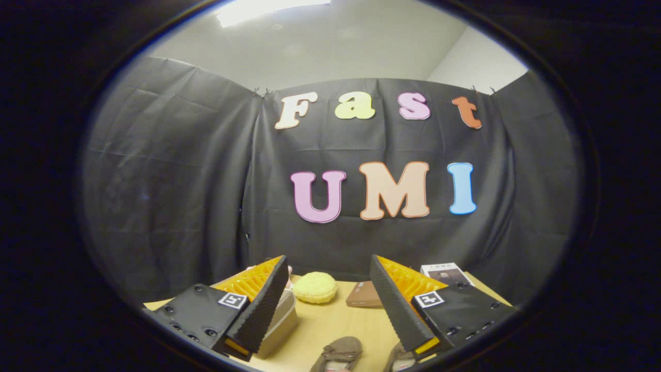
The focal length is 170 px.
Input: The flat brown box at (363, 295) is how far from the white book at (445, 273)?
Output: Looks like 32.8 cm.
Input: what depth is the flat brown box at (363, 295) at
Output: The flat brown box at (363, 295) sits about 49.1 cm away.
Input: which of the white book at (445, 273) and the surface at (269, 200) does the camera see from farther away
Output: My answer is the surface at (269, 200).
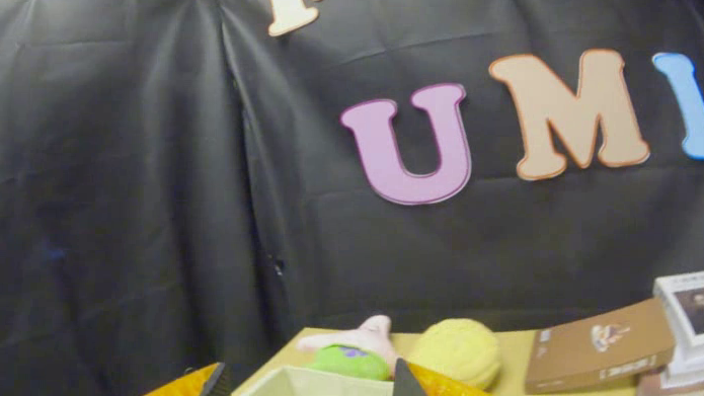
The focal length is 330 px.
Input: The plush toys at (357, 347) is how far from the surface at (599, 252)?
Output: Looks like 59.3 cm.
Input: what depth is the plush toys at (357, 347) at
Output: The plush toys at (357, 347) sits about 50.3 cm away.
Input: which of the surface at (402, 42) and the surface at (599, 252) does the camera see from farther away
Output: My answer is the surface at (402, 42).
